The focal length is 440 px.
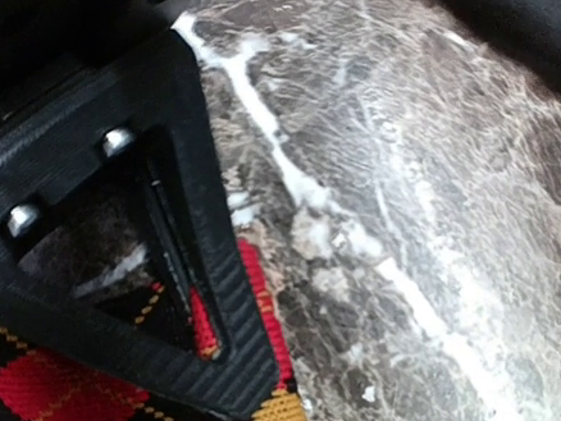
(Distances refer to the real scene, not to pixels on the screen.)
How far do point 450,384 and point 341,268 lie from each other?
4.4cm

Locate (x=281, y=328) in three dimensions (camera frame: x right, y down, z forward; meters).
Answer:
(0.000, 0.031, 0.113)

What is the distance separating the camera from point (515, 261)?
11.1 cm

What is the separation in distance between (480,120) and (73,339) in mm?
122

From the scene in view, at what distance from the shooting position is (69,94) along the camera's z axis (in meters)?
0.063

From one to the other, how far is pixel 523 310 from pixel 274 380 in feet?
0.234

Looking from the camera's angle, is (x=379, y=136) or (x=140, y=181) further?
(x=379, y=136)

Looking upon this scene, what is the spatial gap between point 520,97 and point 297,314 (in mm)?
98

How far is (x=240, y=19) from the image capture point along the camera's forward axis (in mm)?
141

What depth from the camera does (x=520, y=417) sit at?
0.099 m

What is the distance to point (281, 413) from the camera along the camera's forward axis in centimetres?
9.1

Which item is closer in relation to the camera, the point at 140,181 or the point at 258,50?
the point at 140,181

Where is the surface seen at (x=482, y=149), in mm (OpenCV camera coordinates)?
(60, -19, 121)

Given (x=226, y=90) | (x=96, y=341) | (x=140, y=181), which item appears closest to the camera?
(x=96, y=341)

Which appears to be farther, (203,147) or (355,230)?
(355,230)

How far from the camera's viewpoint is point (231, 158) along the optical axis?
0.127 m

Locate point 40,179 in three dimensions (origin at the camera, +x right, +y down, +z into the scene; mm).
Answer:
(-37, -5, 61)

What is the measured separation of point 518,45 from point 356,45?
5.8 cm

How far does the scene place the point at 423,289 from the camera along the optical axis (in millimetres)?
112

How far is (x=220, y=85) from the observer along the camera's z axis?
0.135 meters

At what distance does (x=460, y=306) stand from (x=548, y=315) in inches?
1.11

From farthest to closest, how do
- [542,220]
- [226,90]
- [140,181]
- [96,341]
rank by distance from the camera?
1. [226,90]
2. [542,220]
3. [140,181]
4. [96,341]

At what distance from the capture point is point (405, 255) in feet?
0.377
